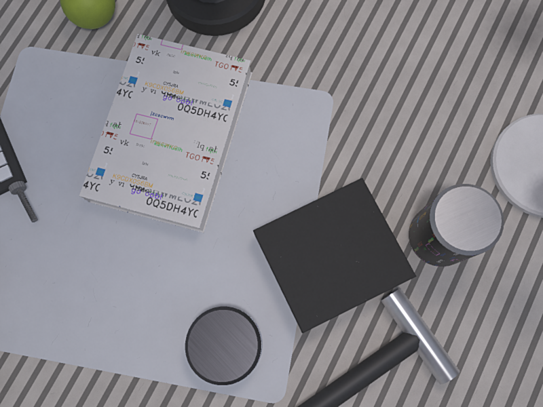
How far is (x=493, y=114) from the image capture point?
0.687 metres

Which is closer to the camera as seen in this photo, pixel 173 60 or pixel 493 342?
pixel 493 342

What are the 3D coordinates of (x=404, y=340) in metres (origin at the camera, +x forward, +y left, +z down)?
(0.606, -0.148, 0.152)

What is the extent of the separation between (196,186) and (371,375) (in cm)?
29.1

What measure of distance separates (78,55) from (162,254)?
29.2 centimetres

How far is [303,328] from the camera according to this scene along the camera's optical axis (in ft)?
1.964

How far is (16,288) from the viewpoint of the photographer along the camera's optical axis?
65.7 cm

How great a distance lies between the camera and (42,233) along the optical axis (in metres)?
0.671

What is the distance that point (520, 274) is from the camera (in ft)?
2.106

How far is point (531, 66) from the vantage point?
0.700m

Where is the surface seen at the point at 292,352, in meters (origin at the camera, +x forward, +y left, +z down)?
(0.630, -0.025, 0.172)

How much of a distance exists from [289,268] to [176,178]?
6.75 inches

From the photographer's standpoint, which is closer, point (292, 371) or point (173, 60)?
point (292, 371)

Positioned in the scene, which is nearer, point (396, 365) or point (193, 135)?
point (396, 365)

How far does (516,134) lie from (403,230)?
182mm

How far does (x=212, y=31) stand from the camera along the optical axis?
2.325 ft

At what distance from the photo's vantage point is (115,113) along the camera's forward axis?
2.190 feet

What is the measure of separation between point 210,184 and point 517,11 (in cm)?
46.4

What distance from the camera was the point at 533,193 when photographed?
25.54 inches

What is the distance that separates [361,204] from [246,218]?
14.1cm

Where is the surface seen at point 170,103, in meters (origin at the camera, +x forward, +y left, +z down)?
(0.668, 0.124, -0.123)
